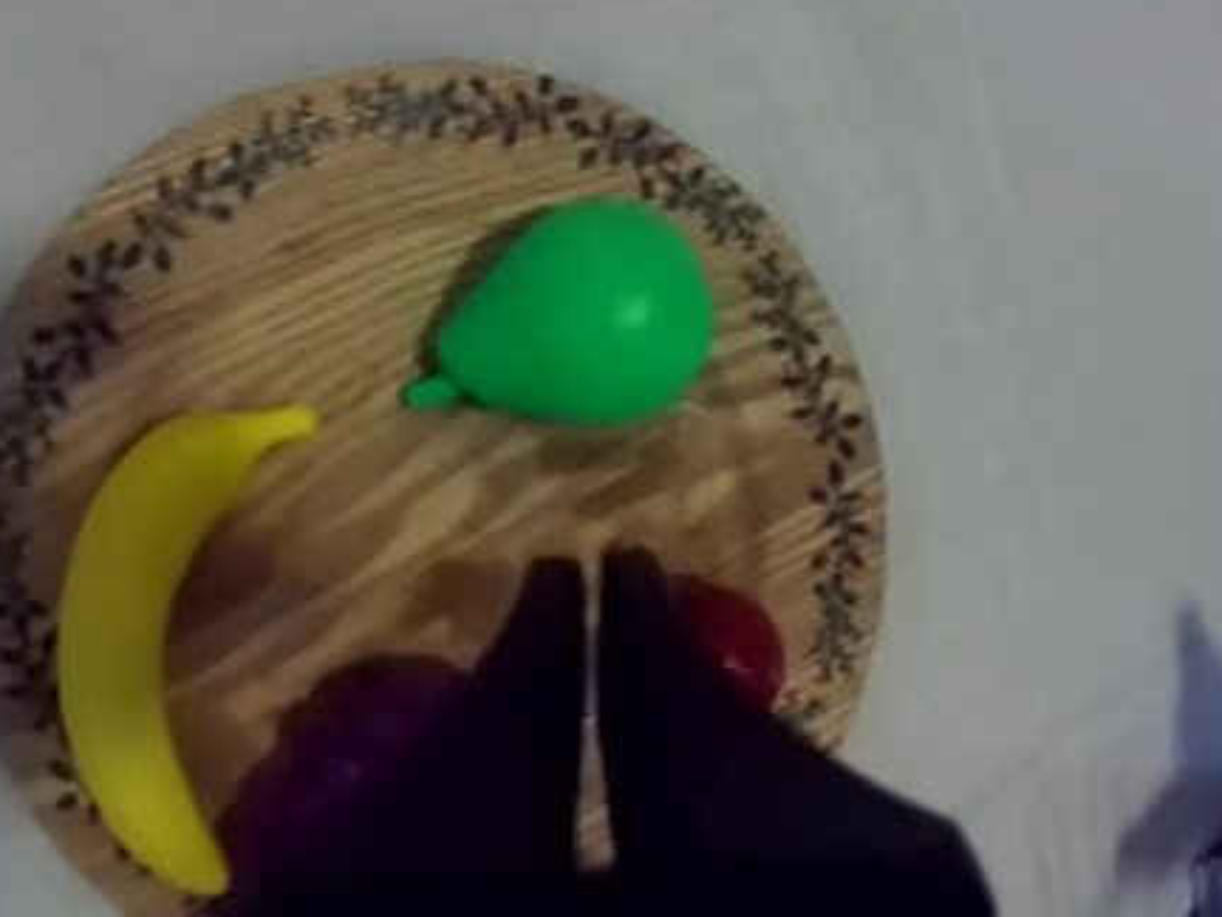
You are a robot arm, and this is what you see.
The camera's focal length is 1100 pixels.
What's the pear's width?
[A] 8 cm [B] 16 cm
A
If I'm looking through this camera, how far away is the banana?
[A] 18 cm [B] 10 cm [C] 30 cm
C
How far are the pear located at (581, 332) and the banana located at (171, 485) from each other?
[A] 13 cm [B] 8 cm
A
